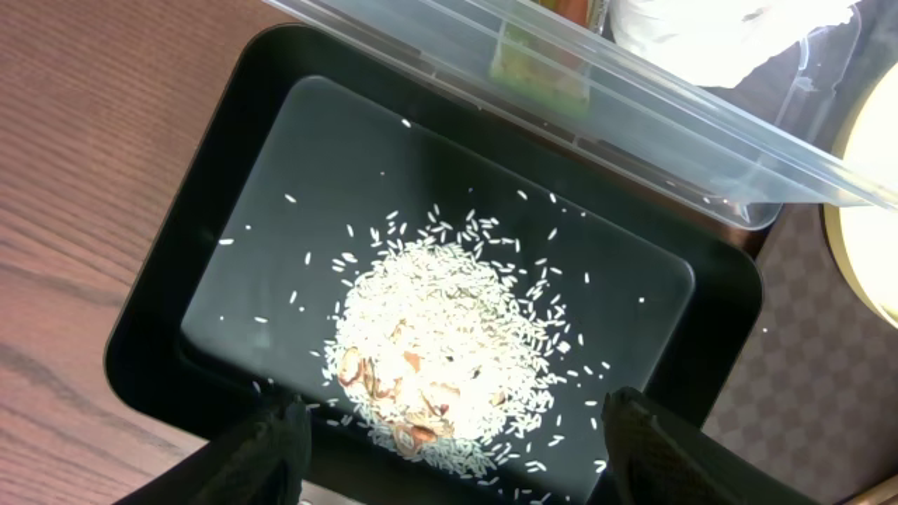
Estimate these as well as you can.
<question>how far in front of the tool tip is the black tray at pixel 650,258, along the approach
[A] 8 centimeters
[B] 30 centimeters
[C] 4 centimeters
[D] 16 centimeters</question>
<answer>D</answer>
<question>Could you work out how far sideways the hand must move to line up with the black tray at pixel 650,258?
[A] right by 11 centimeters
[B] left by 11 centimeters</question>
<answer>A</answer>
